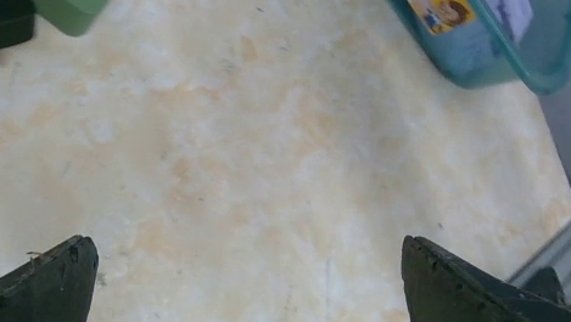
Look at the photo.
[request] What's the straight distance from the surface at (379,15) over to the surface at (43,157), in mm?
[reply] 341 millimeters
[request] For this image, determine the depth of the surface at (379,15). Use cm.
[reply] 50 centimeters
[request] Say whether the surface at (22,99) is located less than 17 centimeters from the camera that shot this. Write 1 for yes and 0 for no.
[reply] 0
